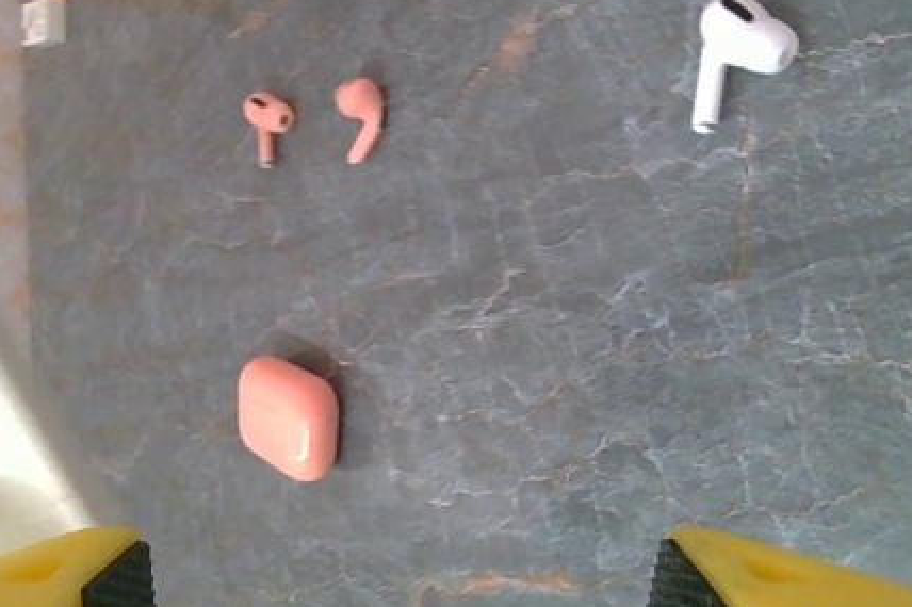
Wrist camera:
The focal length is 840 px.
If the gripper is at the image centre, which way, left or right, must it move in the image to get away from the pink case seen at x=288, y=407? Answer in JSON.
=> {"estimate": "right"}
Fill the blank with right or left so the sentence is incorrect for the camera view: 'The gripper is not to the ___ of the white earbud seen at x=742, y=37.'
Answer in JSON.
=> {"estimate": "left"}
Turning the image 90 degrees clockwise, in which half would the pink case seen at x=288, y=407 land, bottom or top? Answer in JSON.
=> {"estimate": "top"}
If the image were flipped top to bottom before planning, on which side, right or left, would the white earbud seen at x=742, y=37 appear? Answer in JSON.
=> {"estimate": "right"}
